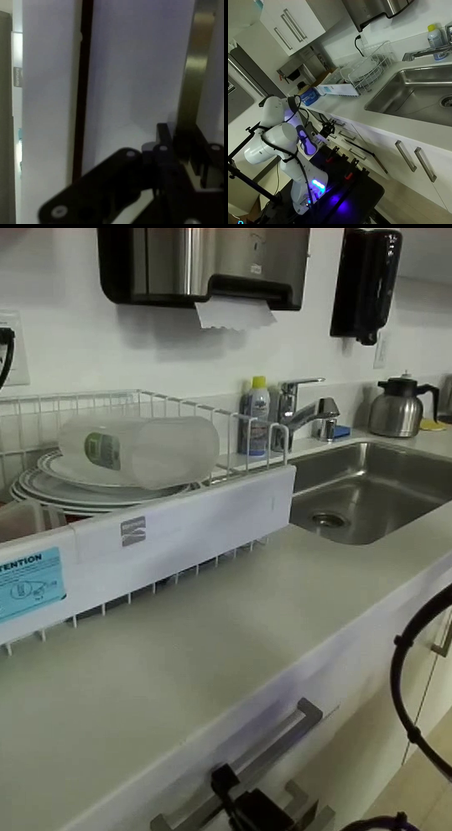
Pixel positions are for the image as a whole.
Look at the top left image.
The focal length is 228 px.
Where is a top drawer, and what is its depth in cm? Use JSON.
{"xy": [132, 77], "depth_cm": 16.4}
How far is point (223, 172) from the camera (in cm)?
9.8
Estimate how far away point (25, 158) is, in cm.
16.5
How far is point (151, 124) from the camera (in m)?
0.169
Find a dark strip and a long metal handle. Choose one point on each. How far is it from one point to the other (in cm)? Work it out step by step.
Dark strip: at (84, 86), depth ≈ 16.6 cm
Long metal handle: at (196, 71), depth ≈ 14.1 cm
Gap in the image plane ≈ 7.5 cm
Depth gap = 16.6 - 14.1 = 2.5 cm
Straight-line distance = √(gap in the image plane² + depth gap²) = √(7.5² + 2.5²) = 7.9 cm
